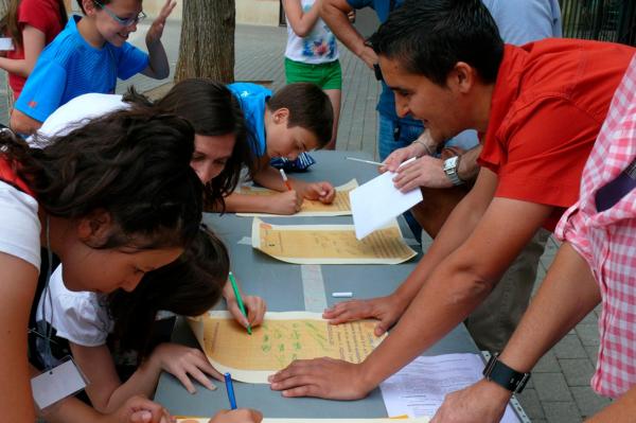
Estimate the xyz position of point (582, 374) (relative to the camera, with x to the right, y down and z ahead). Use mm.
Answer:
(1120, 692, 2988)

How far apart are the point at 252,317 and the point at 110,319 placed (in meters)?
0.31

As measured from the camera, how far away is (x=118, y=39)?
2617 mm

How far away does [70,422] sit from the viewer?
1.42m

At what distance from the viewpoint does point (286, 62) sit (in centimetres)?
437

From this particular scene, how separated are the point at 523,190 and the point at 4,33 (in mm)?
2958

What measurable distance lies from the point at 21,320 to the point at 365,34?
947 cm

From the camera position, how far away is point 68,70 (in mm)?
2514

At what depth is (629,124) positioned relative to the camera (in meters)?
0.91

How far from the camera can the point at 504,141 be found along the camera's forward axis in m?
1.45

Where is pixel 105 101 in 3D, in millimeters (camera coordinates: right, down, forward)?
(-587, -304, 1948)

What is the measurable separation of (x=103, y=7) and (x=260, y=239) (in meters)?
1.09

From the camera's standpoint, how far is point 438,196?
2.19 m

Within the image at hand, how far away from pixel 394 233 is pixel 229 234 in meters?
0.52

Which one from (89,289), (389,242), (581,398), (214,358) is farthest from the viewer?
(581,398)

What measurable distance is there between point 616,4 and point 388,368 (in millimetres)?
7051

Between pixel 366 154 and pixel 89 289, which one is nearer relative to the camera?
pixel 89 289

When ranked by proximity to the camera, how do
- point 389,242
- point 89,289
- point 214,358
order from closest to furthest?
point 89,289 → point 214,358 → point 389,242

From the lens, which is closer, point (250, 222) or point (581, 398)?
point (250, 222)

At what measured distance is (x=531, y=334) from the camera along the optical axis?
4.09ft

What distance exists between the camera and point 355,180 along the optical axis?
2738 mm

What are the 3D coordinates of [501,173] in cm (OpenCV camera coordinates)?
(37, -8, 141)

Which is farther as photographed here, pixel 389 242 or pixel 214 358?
pixel 389 242
